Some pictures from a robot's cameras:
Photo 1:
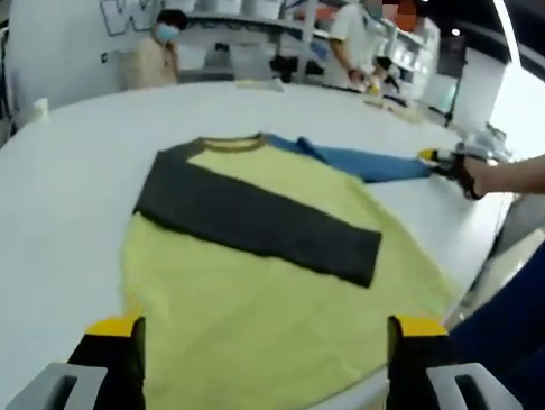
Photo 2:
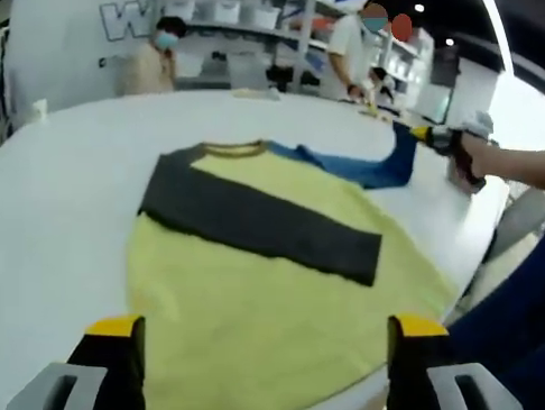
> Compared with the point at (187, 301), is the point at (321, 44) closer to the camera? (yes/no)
No
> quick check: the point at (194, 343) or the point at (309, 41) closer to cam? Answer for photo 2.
The point at (194, 343)
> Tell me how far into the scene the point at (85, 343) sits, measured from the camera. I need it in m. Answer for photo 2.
About 0.063 meters
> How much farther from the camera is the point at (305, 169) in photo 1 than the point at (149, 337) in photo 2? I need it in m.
0.259 meters
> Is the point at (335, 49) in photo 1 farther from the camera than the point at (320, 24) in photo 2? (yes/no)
No
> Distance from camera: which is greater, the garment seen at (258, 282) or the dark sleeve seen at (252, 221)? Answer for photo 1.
The dark sleeve
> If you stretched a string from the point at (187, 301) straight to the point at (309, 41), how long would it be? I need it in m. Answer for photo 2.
About 2.803 meters
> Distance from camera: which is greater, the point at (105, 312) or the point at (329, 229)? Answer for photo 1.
The point at (329, 229)
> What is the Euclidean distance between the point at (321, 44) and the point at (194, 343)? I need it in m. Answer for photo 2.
About 2.933 meters
